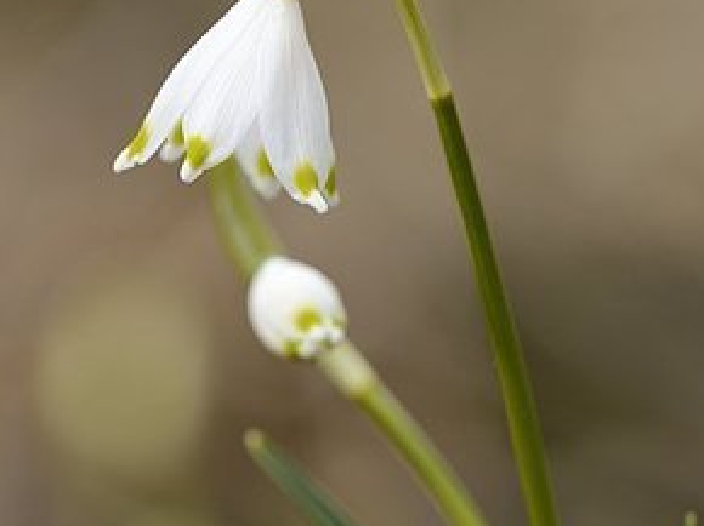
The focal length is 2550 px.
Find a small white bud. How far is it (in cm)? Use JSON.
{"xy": [294, 309], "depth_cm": 24.3}
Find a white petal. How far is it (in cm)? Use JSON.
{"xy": [297, 112], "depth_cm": 23.6}
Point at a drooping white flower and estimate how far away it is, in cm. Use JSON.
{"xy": [248, 95], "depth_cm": 23.3}
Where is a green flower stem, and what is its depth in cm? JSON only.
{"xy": [508, 350], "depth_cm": 24.2}
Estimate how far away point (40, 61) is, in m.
0.315
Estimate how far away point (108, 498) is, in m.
0.334
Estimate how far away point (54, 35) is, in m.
0.315
